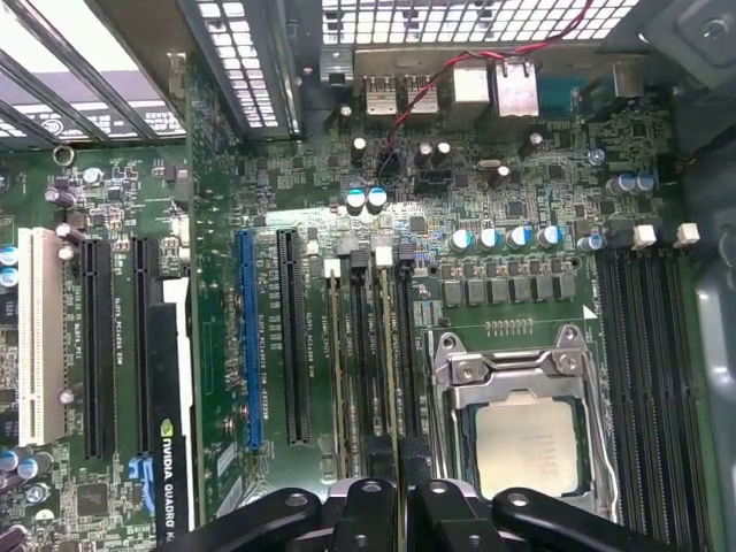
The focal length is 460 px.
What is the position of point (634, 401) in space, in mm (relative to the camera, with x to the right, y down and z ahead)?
(121, 54, 204)

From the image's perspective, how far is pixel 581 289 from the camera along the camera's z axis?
208 mm

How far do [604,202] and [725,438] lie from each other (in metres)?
0.118

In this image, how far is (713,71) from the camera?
162 millimetres

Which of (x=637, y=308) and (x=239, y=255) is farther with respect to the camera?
(x=637, y=308)

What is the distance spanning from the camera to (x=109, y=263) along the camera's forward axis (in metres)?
0.194

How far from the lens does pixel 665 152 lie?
21.5 centimetres

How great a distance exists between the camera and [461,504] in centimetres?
9.9

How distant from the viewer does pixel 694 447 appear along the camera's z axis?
20.2 cm

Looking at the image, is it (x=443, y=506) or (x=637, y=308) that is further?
(x=637, y=308)

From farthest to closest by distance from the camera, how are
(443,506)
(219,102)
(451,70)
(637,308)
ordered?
(637,308)
(451,70)
(219,102)
(443,506)

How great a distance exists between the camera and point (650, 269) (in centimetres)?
20.6

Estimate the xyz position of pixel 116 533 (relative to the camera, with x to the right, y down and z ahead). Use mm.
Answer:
(-103, 104, 186)

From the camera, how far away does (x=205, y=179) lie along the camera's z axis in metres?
0.141

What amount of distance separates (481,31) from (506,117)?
0.034 meters

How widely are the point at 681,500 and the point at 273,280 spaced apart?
205 millimetres

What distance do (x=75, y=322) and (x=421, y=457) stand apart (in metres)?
0.154
